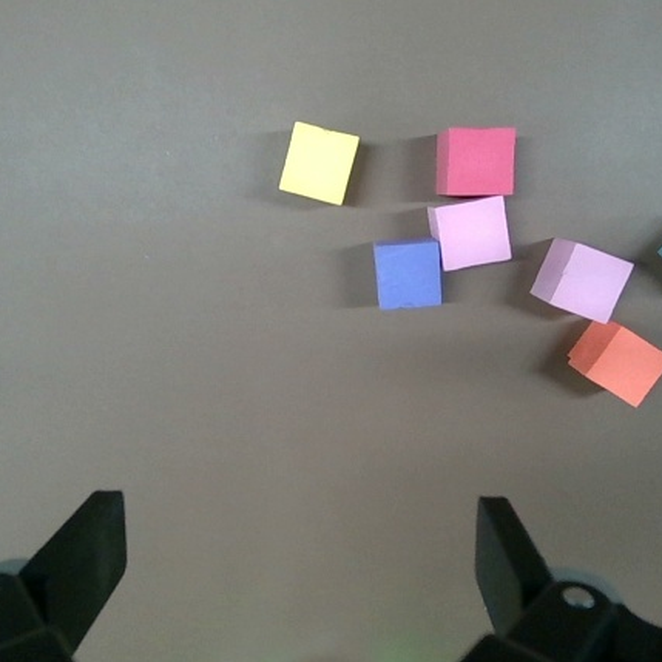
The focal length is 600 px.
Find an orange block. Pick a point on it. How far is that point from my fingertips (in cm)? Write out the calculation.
Where the fingertips would meet: pixel (302, 527), depth: about 16.4 cm
Orange block: pixel (610, 355), depth: about 57.0 cm
Forward = object depth - fingertip depth = 57.0 - 16.4 = 40.6 cm
Right of the fingertips: about 26.9 cm
Down from the fingertips: about -1.0 cm
Distance = sqrt(forward^2 + right^2 + down^2) = sqrt(40.6^2 + 26.9^2 + (-1.0)^2) = 48.7 cm
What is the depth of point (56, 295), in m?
0.619
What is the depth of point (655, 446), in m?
0.645
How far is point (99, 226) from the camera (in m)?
0.607
